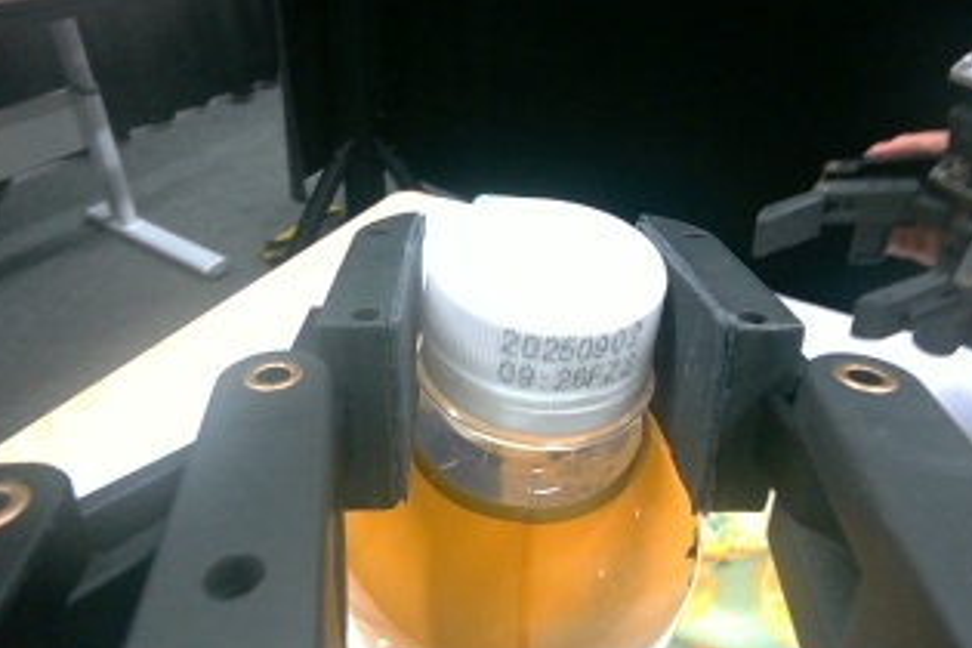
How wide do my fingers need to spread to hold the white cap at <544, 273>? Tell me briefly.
The estimated width of the white cap at <544, 273> is 3cm.
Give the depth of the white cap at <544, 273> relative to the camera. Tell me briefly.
Looking through the camera, the white cap at <544, 273> is about 9cm away.
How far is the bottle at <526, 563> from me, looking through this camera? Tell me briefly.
Seen from the camera, the bottle at <526, 563> lies at a depth of 9cm.
